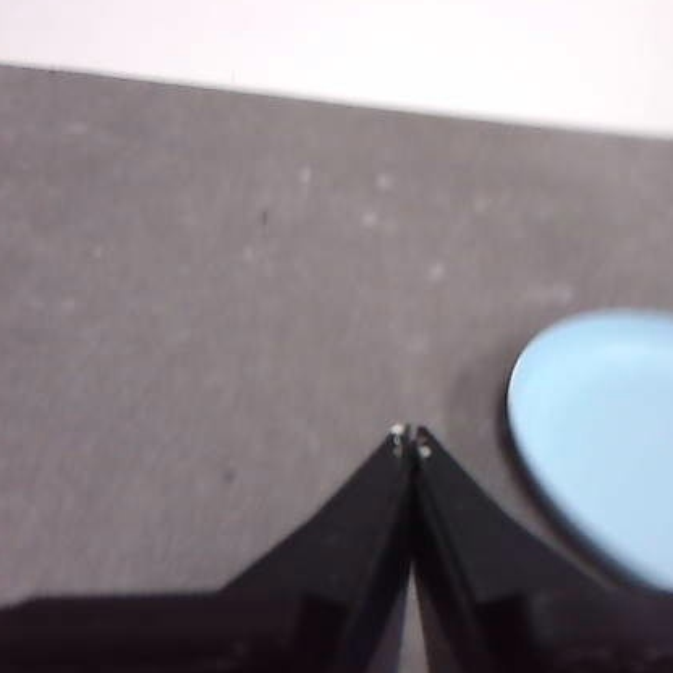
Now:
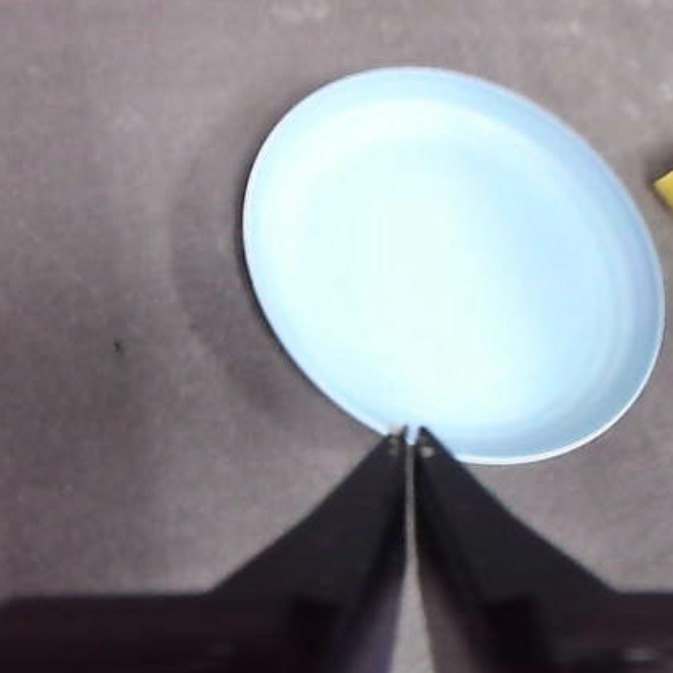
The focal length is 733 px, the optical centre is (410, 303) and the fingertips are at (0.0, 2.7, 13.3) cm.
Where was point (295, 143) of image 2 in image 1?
[549, 360]
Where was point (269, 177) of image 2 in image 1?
[528, 378]
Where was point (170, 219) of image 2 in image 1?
[445, 409]
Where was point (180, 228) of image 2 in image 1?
[453, 418]
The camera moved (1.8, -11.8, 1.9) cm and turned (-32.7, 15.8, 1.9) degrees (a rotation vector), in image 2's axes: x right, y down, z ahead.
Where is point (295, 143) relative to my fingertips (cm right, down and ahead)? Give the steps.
In image 1: (549, 360)
Lens distortion: small
With the camera's turn undone = (549, 360) rotated by (32.7, -15.8, -1.9) degrees = (338, -93)
Disparity in y = -93 − 143 = -236 px
Pixels from centre = -93 − 303 = -396 px
Depth = (focal length × move down − pixels from centre × move ahead) ÷ disparity = (733 × (-11.8) − (-396) × 1.9) ÷ (-236) = (-8649.4 − (-752.4)) ÷ (-236) = -7897 ÷ (-236) = 33.5 cm
Right of the camera = (x − centre x) × depth ÷ focal length = (295 − 410) × 33.5 ÷ 733 = -5.3 cm
Down from the camera = (y − centre y) × depth ÷ focal length = (143 − 303) × 33.5 ÷ 733 = -7.3 cm
Offset = (right, down, depth) − fingertips = (-5.3, -7.3, 33.5) − (0.0, 2.7, 13.3) = (-5.3, -10.0, 20.2) cm
If I closed now, would that point be between the fingertips? no
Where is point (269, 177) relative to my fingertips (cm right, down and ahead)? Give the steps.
In image 1: (528, 378)
Lens distortion: small
With the camera's turn undone = (528, 378) rotated by (32.7, -15.8, -1.9) degrees = (315, -71)
Disparity in y = -71 − 177 = -248 px
Pixels from centre = -71 − 303 = -374 px
Depth = (focal length × move down − pixels from centre × move ahead) ÷ disparity = (733 × (-11.8) − (-374) × 1.9) ÷ (-248) = (-8649.4 − (-710.6)) ÷ (-248) = -7938.8 ÷ (-248) = 32.0 cm
Right of the camera = (x − centre x) × depth ÷ focal length = (269 − 410) × 32.0 ÷ 733 = -6.2 cm
Down from the camera = (y − centre y) × depth ÷ focal length = (177 − 303) × 32.0 ÷ 733 = -5.5 cm
Offset = (right, down, depth) − fingertips = (-6.2, -5.5, 32.0) − (0.0, 2.7, 13.3) = (-6.2, -8.2, 18.7) cm
If I closed now, would that point be between the fingertips? no
